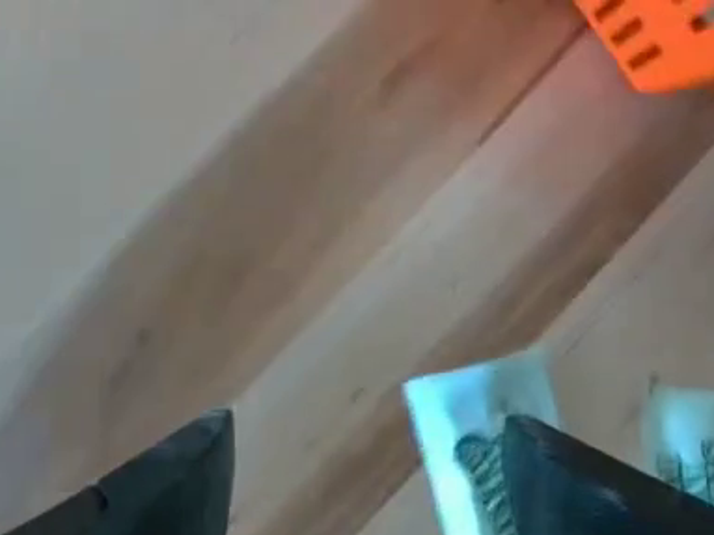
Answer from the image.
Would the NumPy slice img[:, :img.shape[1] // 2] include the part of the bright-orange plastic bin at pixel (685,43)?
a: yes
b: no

b: no

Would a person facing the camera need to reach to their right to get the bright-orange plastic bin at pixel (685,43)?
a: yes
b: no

b: no

